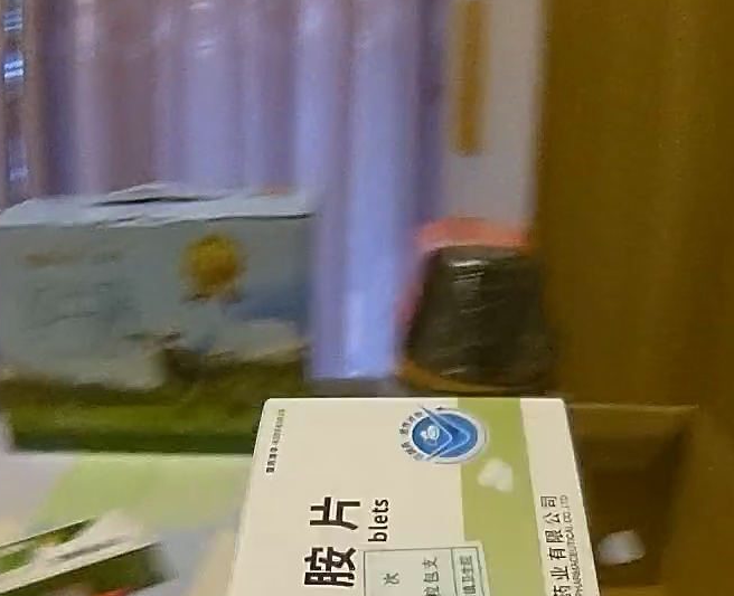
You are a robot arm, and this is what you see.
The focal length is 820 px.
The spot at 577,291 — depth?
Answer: 81.5 centimeters
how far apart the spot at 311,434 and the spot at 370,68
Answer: 142.2 centimeters
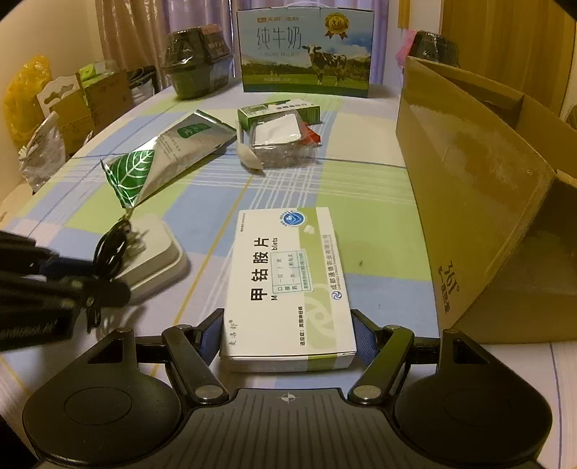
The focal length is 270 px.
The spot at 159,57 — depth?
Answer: 118.3 centimeters
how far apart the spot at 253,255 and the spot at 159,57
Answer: 172.2 centimeters
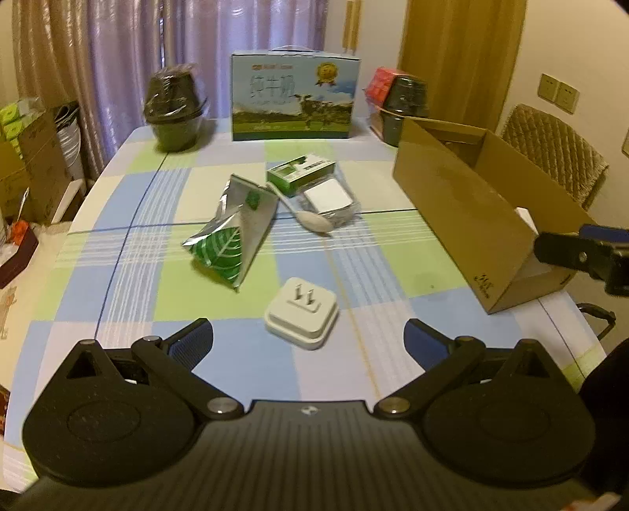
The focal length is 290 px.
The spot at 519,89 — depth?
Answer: 74.6 centimeters
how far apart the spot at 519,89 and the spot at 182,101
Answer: 109.3 centimeters
